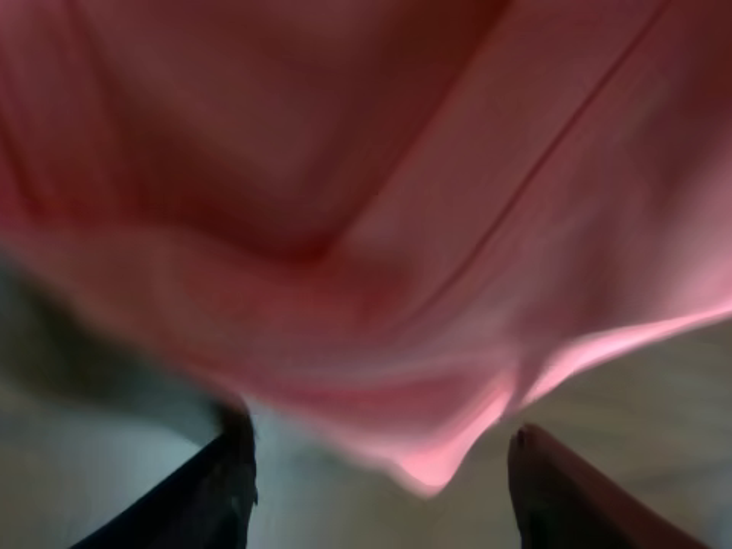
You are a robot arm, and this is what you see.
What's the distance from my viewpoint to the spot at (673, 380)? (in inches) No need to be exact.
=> 5
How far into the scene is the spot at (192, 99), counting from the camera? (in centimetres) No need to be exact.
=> 7
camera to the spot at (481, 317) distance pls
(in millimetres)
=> 97
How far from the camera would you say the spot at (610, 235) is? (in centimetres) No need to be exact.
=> 10
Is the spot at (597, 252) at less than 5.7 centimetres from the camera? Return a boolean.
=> False
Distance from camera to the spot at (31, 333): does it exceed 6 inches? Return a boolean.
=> False
